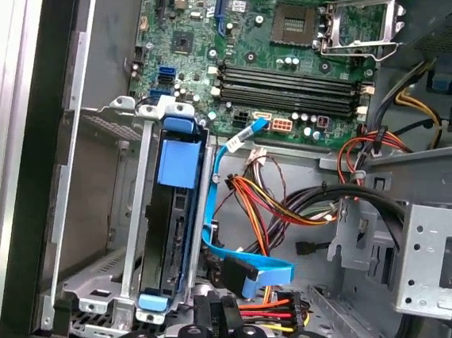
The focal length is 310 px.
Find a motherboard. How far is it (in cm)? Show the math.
Position in the image: (239, 57)
Opposite edges: (131, 71), (374, 71)
Size in the image = 374 - 131 = 243 px
Actual size: about 24.4 cm
Depth = focal length * actual size / size in the image = 310 * 24.4 / 243 = 31.1 cm
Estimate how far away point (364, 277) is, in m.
0.277
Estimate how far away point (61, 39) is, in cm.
17.0
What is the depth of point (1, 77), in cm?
35.4
